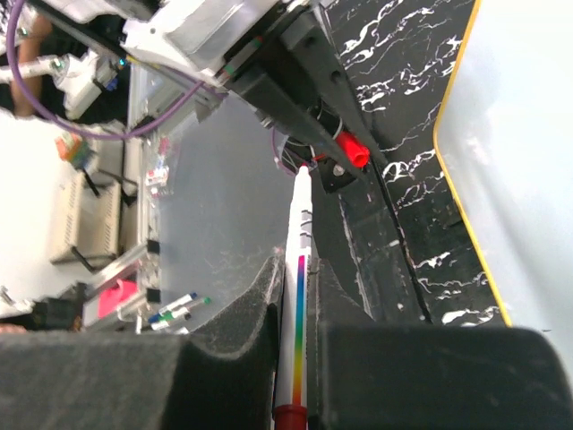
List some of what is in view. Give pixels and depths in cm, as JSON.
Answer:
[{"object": "cap", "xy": [353, 150], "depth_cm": 27.3}]

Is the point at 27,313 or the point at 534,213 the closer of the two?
the point at 534,213

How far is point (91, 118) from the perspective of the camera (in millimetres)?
1434

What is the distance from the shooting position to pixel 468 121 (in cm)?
35.0

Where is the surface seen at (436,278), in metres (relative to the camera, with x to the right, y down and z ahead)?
(0.168, 0.071, 0.421)

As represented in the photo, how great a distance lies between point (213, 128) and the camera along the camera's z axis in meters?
0.83

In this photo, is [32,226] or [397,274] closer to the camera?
[397,274]

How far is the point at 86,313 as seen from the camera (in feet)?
3.11

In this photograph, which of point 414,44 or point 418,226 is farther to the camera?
point 414,44

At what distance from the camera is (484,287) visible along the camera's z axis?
15.11 inches

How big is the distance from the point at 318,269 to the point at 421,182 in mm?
382

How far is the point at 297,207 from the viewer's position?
0.17 m

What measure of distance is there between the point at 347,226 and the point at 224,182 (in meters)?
0.31

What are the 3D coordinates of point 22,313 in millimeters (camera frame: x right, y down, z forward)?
(-556, 208, 864)

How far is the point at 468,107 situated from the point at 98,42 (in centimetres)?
50.3

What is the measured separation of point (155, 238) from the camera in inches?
33.83

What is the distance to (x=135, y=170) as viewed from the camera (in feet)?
8.57

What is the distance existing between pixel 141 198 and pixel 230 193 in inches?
13.29
